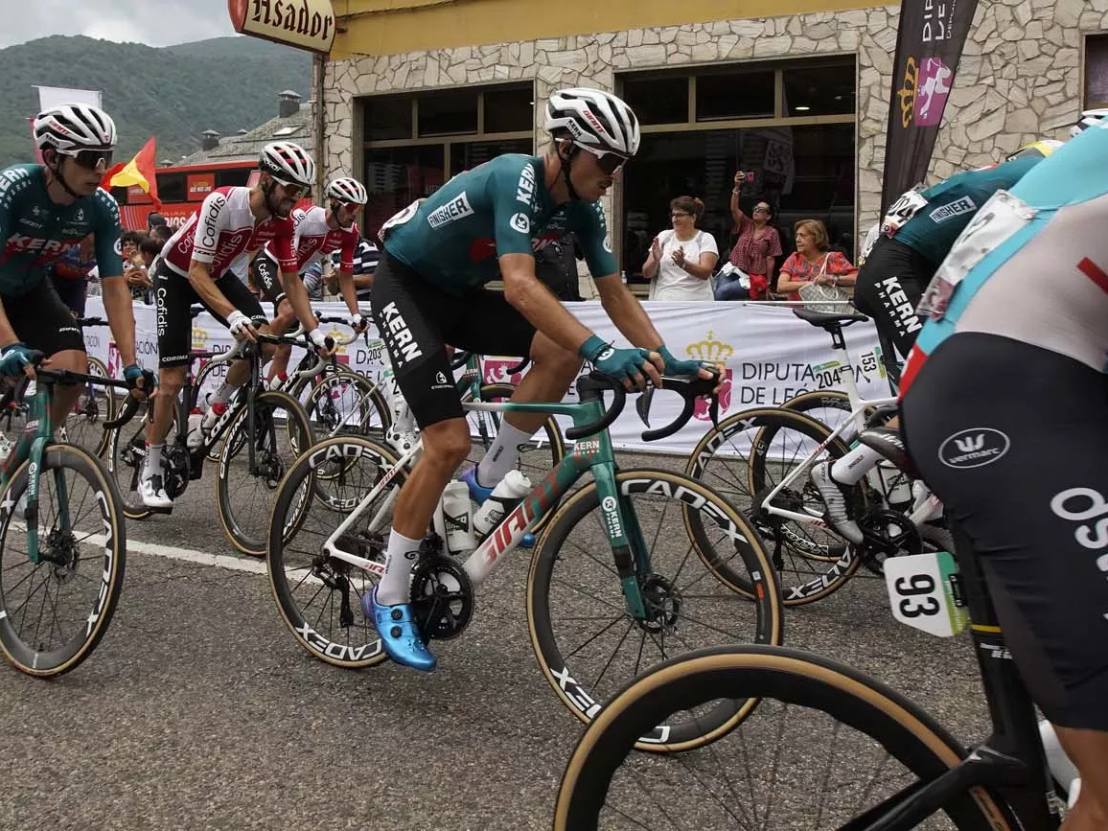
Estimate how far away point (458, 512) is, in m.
3.920
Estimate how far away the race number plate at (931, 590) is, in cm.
176.6
